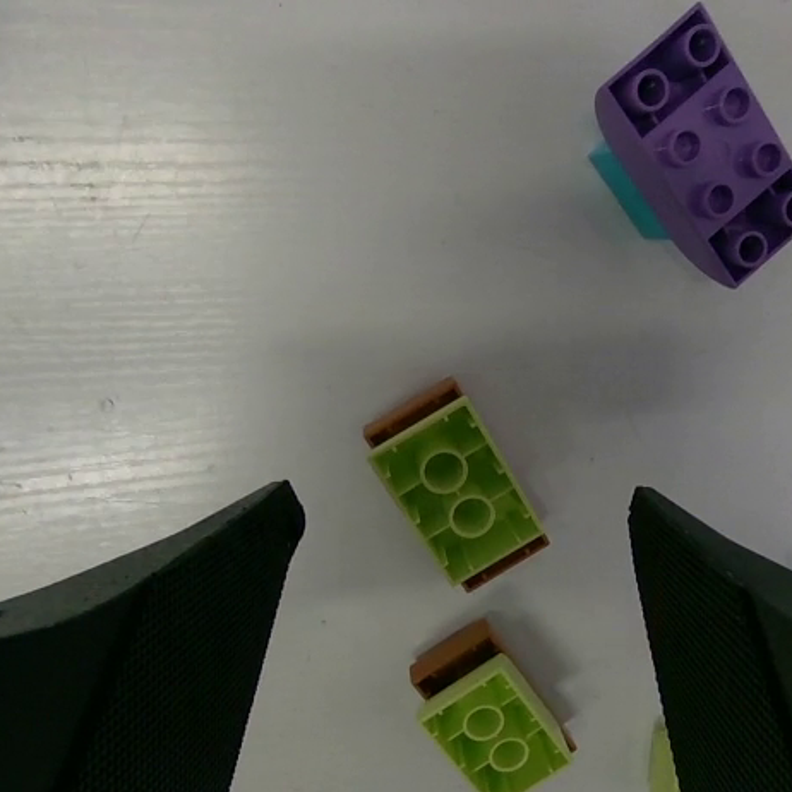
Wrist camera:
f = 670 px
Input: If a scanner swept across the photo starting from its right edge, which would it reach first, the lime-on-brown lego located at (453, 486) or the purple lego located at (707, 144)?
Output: the purple lego
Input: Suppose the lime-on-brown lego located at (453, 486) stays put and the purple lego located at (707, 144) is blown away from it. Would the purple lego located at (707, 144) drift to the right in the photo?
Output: yes
